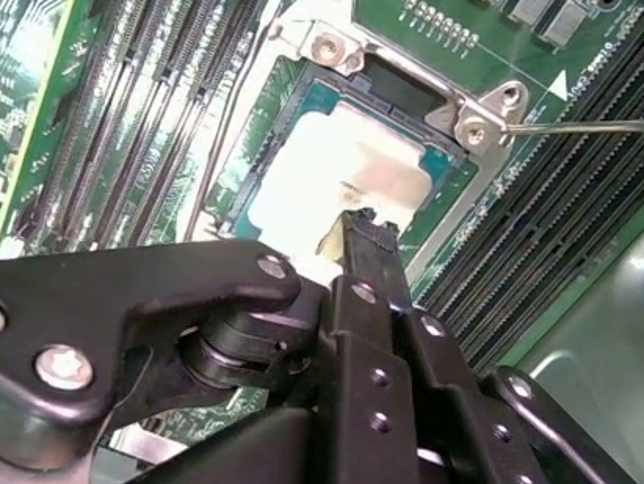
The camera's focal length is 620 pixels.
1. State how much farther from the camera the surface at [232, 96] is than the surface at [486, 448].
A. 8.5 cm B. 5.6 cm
A
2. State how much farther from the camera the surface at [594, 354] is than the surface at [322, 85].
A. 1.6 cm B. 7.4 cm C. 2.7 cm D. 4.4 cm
C
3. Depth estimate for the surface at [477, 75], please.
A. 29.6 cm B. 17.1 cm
B
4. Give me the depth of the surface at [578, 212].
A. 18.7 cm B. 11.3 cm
A
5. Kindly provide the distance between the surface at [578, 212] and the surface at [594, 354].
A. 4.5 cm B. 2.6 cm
A
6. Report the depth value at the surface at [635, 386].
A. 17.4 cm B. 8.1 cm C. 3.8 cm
A
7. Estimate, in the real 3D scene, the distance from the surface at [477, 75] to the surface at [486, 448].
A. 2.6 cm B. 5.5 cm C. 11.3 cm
C
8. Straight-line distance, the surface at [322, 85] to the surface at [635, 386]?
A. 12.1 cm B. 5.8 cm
A
